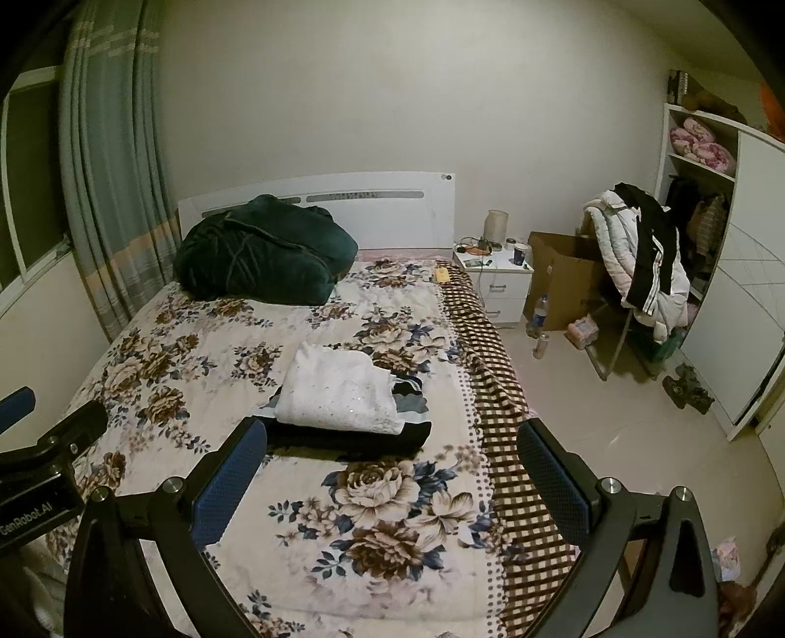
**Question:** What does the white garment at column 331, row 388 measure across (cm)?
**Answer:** About 24.5 centimeters.

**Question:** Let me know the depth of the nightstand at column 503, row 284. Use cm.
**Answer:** About 161.3 centimeters.

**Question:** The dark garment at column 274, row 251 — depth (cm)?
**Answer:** About 120.8 centimeters.

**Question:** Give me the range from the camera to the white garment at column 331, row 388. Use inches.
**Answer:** About 25.1 inches.

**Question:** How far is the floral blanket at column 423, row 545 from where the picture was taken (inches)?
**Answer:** About 19.1 inches.

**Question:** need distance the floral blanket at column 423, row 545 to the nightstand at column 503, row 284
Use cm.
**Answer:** About 143.6 centimeters.

